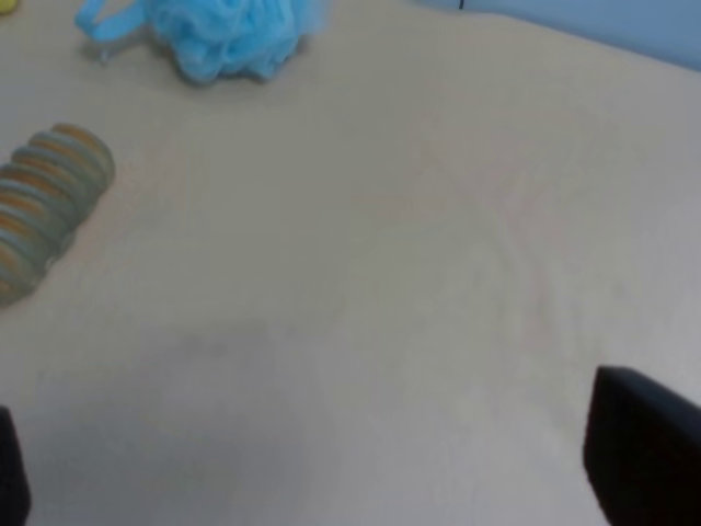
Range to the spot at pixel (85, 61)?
54.1 cm.
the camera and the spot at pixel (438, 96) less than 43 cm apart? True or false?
False.
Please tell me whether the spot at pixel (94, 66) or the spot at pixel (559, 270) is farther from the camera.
The spot at pixel (94, 66).
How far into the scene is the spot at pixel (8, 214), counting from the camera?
39.3 cm.
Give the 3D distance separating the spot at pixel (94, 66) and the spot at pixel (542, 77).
36.3 cm.
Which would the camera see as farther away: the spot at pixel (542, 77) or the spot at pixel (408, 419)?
The spot at pixel (542, 77).
